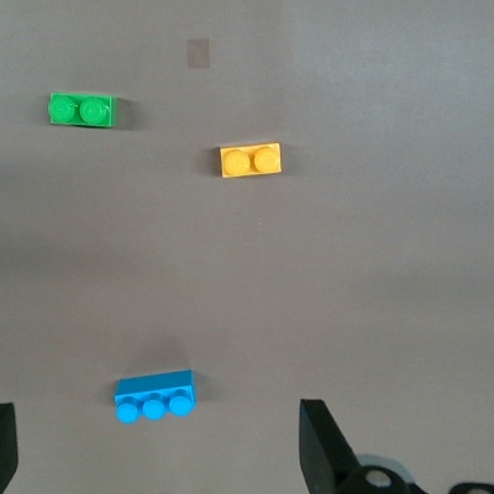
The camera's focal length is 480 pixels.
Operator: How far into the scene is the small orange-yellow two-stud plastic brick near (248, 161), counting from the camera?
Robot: 49.7 centimeters
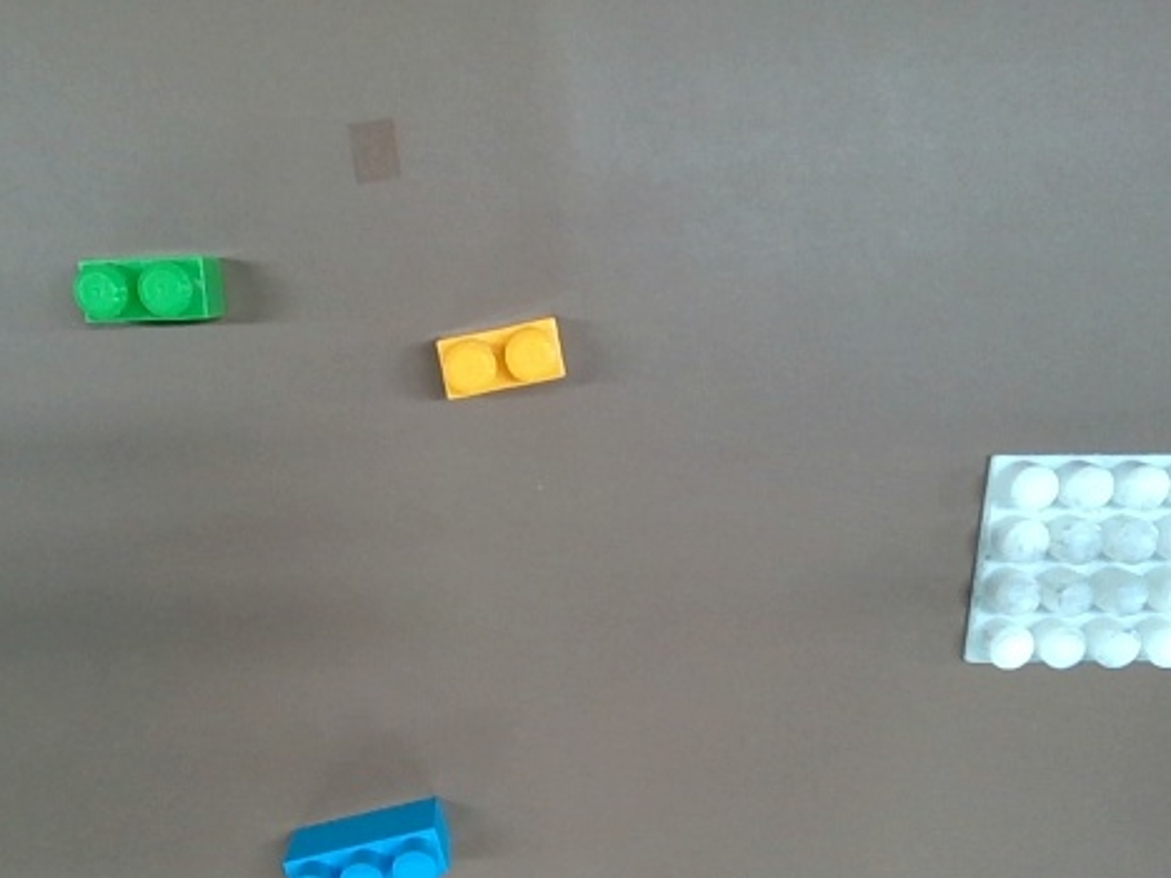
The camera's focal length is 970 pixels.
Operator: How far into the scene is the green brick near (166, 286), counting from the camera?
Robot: 47.1 centimeters
